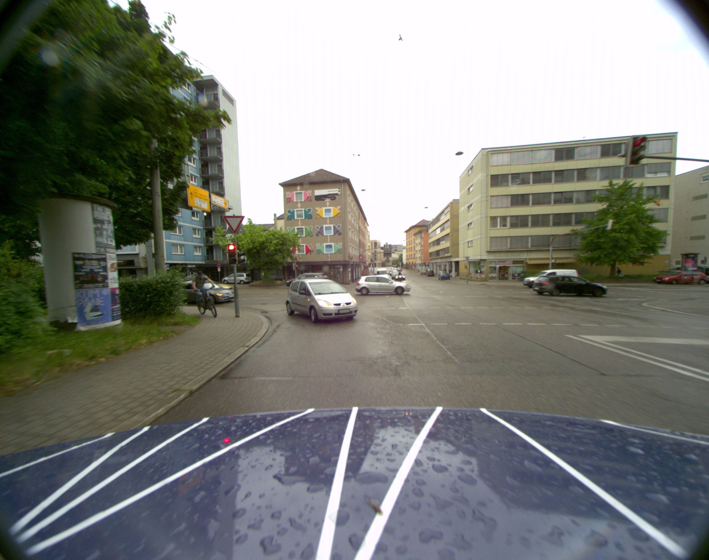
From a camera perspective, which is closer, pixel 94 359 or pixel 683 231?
pixel 94 359

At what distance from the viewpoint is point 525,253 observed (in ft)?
119

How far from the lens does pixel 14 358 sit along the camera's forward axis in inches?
156

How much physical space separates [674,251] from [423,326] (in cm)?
5546

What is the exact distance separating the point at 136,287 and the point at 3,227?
3.01 m

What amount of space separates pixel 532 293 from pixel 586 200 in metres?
27.7

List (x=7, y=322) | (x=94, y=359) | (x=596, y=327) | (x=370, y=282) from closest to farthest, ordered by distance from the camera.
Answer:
(x=7, y=322)
(x=94, y=359)
(x=596, y=327)
(x=370, y=282)

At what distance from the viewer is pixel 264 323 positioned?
966cm

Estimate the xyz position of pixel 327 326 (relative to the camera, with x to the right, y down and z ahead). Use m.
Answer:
(-1.01, 1.52, 8.76)

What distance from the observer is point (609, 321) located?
842cm

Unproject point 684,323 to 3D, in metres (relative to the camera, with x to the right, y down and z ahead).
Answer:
(11.00, 1.34, 8.33)

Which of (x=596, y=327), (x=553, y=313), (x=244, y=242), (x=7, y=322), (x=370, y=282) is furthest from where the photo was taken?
(x=244, y=242)

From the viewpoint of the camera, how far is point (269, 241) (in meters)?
30.1

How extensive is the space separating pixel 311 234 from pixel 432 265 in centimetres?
5139

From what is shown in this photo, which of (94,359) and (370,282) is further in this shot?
(370,282)

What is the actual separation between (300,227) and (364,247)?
2870 cm

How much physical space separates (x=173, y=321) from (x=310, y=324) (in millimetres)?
4433

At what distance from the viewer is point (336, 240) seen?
38731mm

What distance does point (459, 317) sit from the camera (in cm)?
958

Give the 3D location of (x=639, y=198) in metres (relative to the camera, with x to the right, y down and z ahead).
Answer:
(32.74, -9.75, 28.78)

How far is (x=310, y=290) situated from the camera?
365 inches

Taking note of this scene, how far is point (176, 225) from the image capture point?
1002cm

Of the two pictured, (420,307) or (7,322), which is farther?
(420,307)
